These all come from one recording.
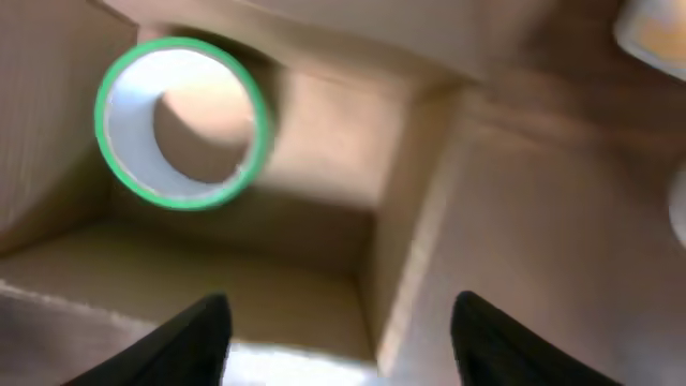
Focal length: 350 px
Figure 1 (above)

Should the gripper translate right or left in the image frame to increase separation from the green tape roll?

Right.

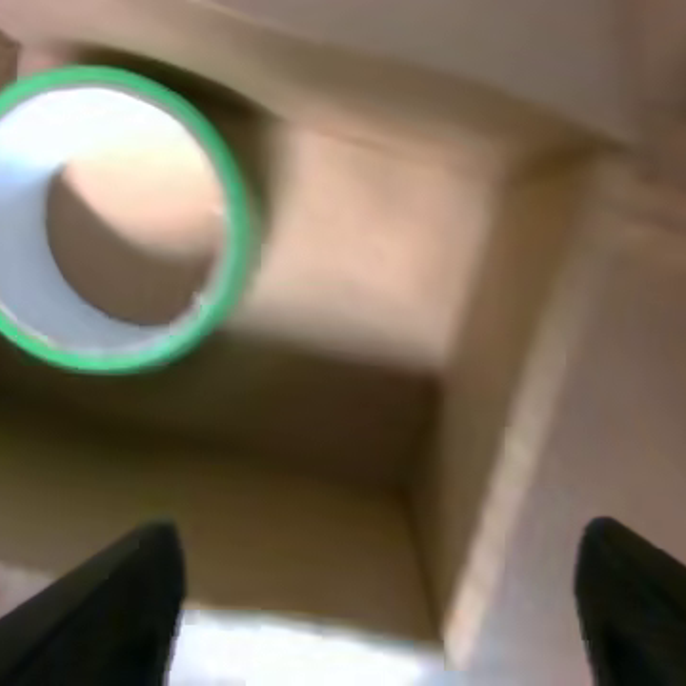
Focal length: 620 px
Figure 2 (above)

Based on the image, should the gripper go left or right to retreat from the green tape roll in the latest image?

Right.

